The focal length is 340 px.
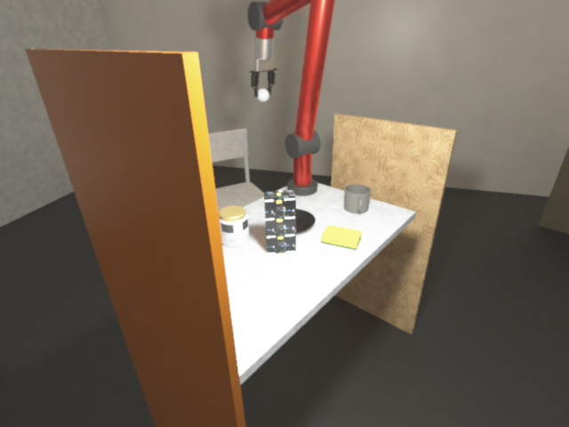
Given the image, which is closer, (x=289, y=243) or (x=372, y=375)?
(x=289, y=243)

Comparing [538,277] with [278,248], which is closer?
[278,248]

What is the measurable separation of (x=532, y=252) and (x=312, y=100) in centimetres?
218.2

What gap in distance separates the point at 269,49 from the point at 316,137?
400 mm

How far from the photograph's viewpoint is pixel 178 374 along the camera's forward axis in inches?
32.27

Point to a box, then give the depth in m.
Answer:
[280,221], 0.953 m

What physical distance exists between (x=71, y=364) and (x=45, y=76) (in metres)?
1.54

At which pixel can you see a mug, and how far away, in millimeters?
(356,200), 1188 millimeters

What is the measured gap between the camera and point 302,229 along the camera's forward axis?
1.10 m

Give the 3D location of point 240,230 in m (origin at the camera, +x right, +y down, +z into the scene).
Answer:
(-0.132, 0.052, 1.015)

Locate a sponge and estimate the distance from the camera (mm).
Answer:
[341, 237], 1022 mm

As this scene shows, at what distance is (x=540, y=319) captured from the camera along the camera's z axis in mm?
1847

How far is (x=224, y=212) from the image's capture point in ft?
3.35

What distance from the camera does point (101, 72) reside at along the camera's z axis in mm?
497

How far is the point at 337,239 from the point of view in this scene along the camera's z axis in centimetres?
101.8

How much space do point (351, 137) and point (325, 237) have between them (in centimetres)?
71.6

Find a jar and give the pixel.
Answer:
(234, 226)

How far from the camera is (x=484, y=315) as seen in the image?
6.181ft

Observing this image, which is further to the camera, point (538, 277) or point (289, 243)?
point (538, 277)

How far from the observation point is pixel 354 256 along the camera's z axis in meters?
0.98

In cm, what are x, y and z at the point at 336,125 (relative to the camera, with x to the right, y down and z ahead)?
(24.7, -41.6, 160.4)
